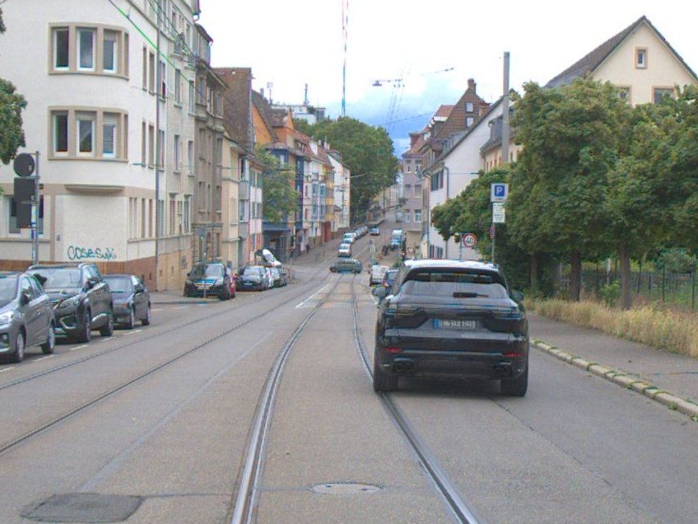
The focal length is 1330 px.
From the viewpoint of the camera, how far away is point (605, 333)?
3168 cm

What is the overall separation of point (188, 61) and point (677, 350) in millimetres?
54042

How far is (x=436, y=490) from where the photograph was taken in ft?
31.5

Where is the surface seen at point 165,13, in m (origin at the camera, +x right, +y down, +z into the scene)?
(-9.28, -11.97, 67.85)

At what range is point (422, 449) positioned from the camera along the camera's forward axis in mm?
11673

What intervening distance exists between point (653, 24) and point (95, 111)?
28.8m

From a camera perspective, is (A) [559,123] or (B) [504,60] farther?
(B) [504,60]

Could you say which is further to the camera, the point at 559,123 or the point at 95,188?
the point at 95,188

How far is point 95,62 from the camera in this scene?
182 feet

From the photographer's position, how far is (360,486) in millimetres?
9658

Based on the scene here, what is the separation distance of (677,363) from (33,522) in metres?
15.6

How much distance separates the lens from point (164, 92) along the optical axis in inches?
2674

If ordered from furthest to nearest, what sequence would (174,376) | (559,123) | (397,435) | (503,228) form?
1. (503,228)
2. (559,123)
3. (174,376)
4. (397,435)

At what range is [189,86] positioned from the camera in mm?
75941

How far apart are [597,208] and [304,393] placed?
16930 mm

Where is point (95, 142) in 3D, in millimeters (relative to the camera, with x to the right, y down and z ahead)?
(-10451, -4681, 55598)

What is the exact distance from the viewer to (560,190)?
3270 cm

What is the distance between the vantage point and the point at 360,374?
19.4 m

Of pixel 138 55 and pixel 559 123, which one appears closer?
pixel 559 123

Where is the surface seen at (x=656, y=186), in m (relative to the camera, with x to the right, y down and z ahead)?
(5.86, -1.37, 25.09)

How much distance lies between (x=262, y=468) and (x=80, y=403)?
4670 millimetres

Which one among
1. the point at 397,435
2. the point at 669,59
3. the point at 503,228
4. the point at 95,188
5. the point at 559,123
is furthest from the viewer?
the point at 669,59

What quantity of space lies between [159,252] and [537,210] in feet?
101
